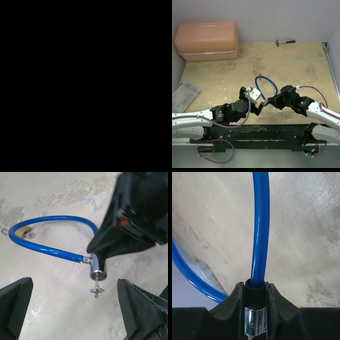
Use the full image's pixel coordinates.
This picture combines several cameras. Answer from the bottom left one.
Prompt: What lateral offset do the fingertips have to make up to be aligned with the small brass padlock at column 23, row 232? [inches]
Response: Left by 5.8 in.

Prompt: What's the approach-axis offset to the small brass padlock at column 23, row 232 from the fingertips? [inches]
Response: 9.2 in.

